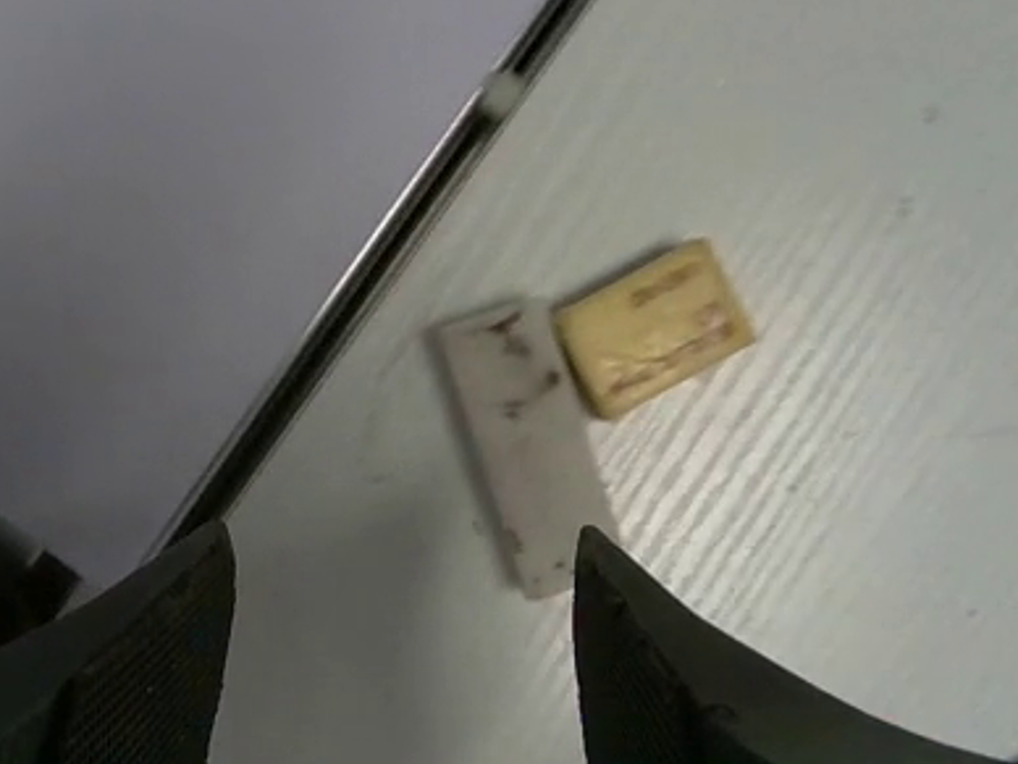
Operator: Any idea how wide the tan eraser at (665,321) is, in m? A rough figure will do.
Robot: 0.02 m
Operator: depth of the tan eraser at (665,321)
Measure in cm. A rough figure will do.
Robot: 19 cm
